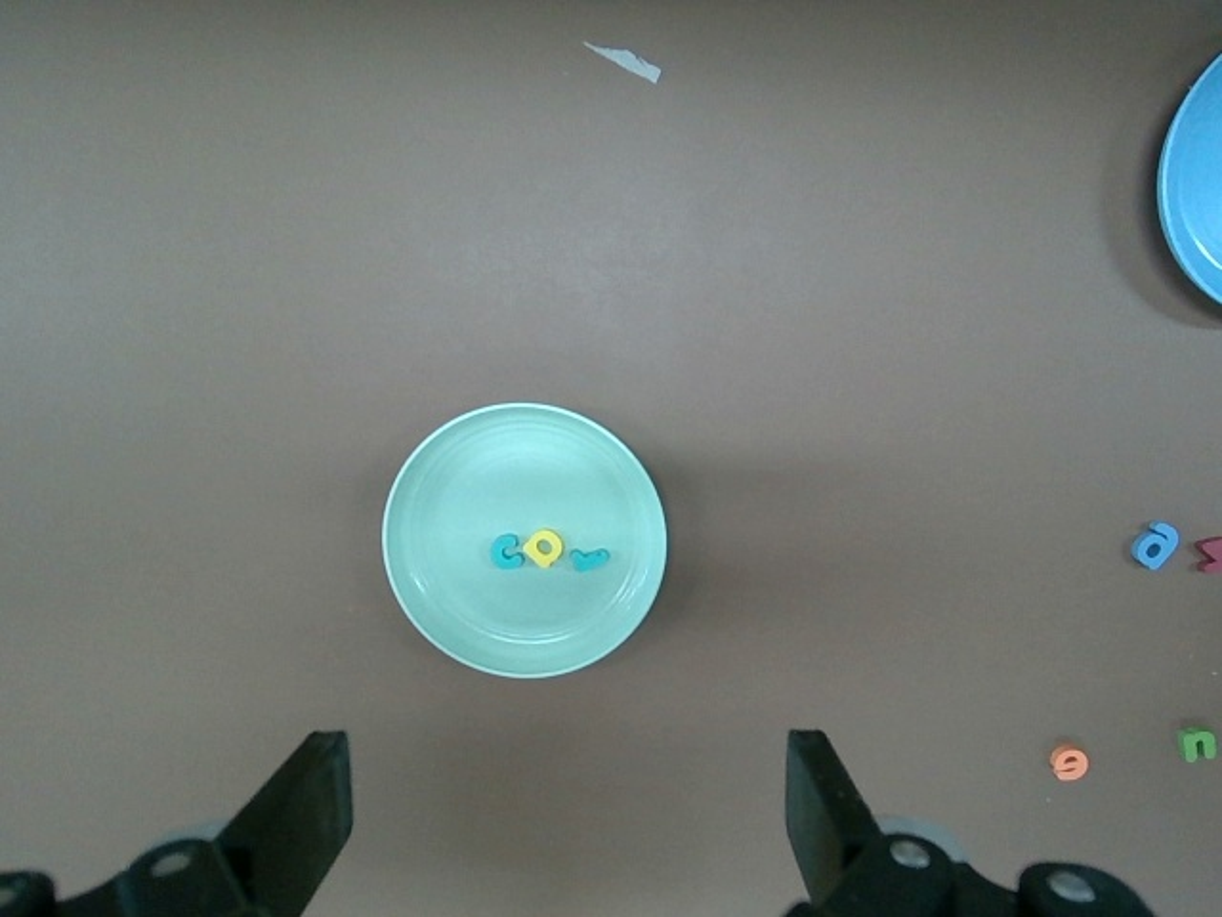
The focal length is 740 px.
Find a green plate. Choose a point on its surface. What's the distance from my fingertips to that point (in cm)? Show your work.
Where the fingertips would meet: at (570, 746), depth ≈ 16.4 cm
Green plate: at (506, 469), depth ≈ 52.7 cm
Ahead = object depth − fingertip depth = 52.7 − 16.4 = 36.3 cm
Right of the fingertips ≈ -6.8 cm
Down from the fingertips ≈ -6.1 cm
Total distance = √(ahead² + right² + down²) = √(36.3² + (-6.8)² + (-6.1)²) = 37.4 cm
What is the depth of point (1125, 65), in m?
0.49
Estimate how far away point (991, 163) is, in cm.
50.1
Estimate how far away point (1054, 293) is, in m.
0.52
